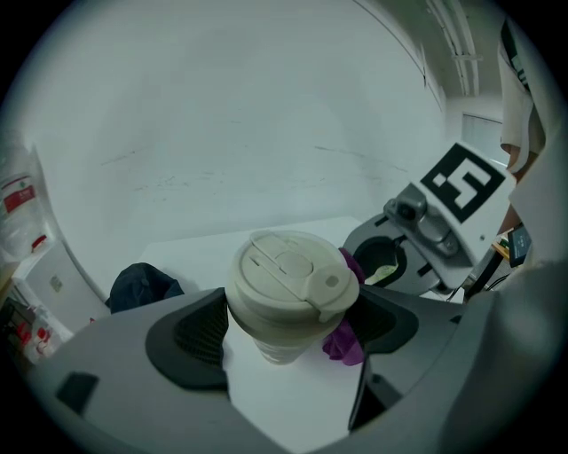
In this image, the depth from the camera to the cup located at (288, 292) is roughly 0.075 metres.
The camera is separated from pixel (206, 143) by 0.338 metres.
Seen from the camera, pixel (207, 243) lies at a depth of 0.403 metres.
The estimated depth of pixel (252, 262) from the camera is 0.095 metres.
